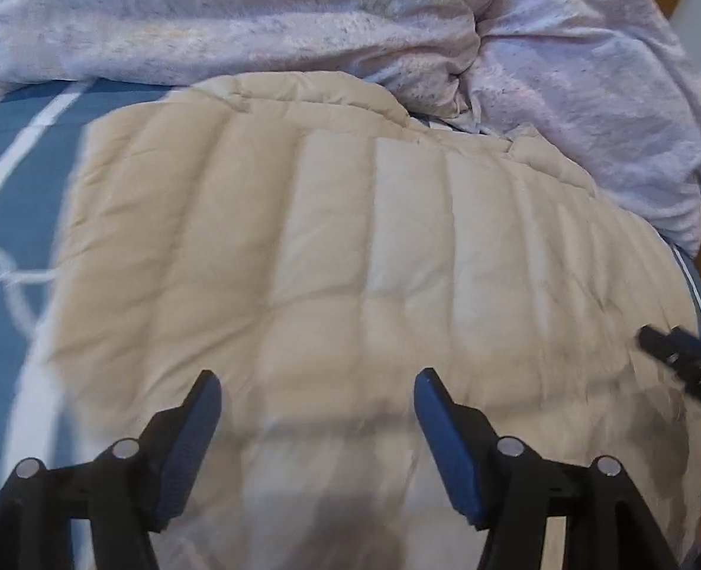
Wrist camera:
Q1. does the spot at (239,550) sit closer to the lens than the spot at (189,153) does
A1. yes

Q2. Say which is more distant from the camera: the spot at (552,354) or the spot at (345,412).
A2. the spot at (552,354)

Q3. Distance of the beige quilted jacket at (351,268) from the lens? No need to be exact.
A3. approx. 17 cm

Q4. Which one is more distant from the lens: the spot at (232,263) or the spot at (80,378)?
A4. the spot at (232,263)

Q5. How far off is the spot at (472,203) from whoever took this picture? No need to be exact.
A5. approx. 20 cm

